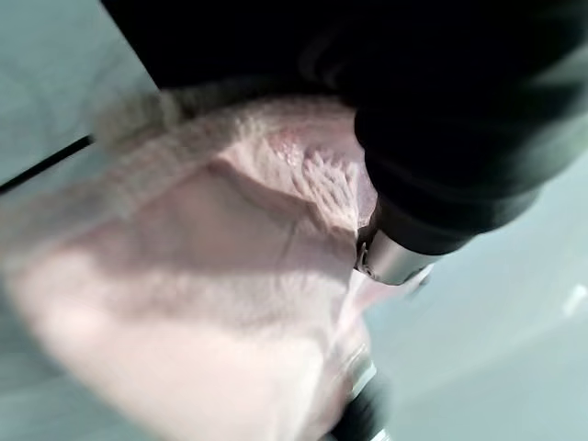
Input: How far does the camera sit from point (459,218) (m)? Return JSON.
Output: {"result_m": 0.072}
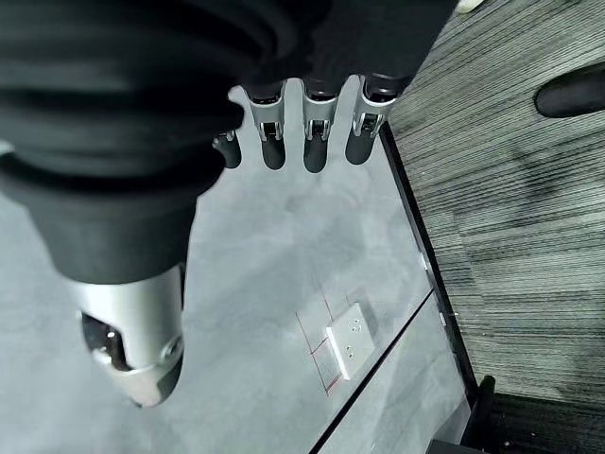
Input: How far does the camera sit from point (20,285) (m)? Return JSON.
Output: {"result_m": 0.213}
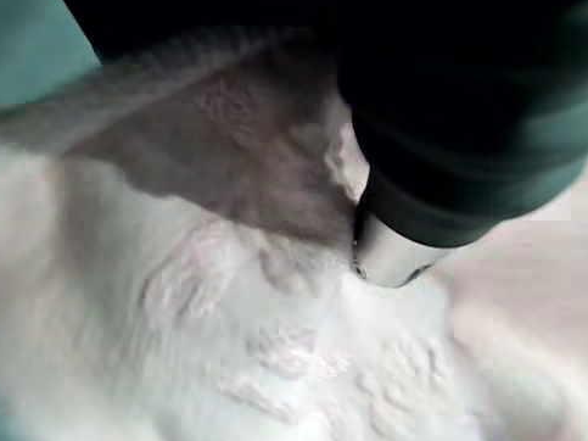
Input: How far does the camera sit from point (575,29) (m)? Return JSON.
Output: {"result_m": 0.045}
